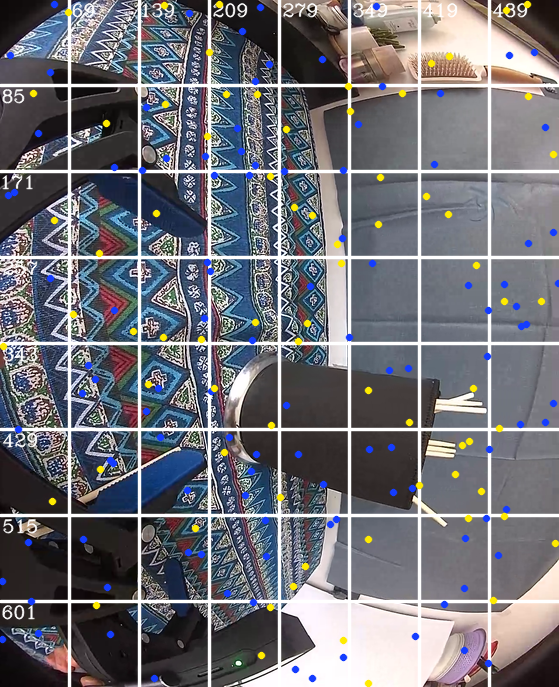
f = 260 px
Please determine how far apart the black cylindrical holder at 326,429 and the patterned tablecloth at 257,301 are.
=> Around 13.1 cm.
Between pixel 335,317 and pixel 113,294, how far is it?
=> Around 30.7 cm.
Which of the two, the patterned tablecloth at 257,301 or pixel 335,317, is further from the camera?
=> Pixel 335,317.
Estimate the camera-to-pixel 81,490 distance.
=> Around 11.5 cm.
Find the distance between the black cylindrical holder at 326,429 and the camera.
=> Around 17.6 cm.
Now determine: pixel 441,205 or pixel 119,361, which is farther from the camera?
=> Pixel 441,205.
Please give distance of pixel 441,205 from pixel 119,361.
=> Around 39.7 cm.
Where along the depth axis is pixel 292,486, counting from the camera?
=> Around 32.2 cm.
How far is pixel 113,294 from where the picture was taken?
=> Around 13.5 cm.
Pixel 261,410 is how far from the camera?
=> Around 21.0 cm.
